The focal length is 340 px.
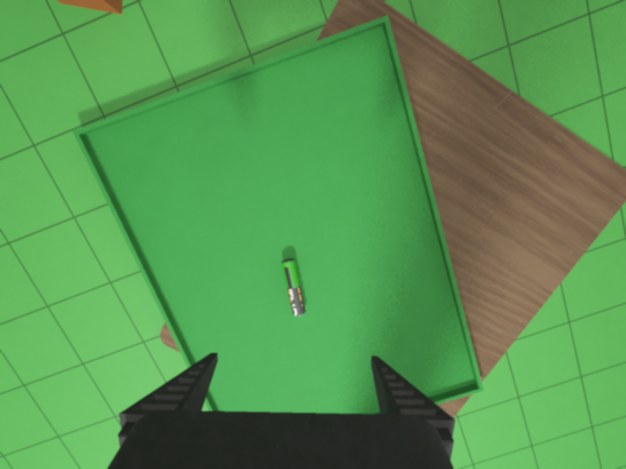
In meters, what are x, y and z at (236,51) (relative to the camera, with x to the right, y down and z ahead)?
(-0.052, -0.125, 0.232)

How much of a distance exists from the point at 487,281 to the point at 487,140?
11.0 cm

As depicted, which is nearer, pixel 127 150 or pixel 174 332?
pixel 127 150

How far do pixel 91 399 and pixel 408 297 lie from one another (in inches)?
11.10

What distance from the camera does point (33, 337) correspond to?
0.278m

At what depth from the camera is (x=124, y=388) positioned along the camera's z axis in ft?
0.954

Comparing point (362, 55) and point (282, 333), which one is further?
point (282, 333)

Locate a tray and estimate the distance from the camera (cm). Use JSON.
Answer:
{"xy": [307, 197], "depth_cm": 25.1}

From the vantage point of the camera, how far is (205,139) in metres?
0.240

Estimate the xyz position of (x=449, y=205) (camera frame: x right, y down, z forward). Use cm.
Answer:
(10.3, -2.2, 25.8)

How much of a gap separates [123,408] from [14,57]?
0.922ft

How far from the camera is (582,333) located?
0.941ft

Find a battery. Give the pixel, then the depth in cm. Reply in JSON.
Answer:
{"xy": [293, 286], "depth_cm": 25.6}

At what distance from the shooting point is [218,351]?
0.916ft

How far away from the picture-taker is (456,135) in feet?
0.807

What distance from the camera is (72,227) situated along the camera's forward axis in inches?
10.14

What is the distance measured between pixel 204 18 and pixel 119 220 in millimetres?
151

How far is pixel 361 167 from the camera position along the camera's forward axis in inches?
9.72

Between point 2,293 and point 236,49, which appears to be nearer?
point 236,49
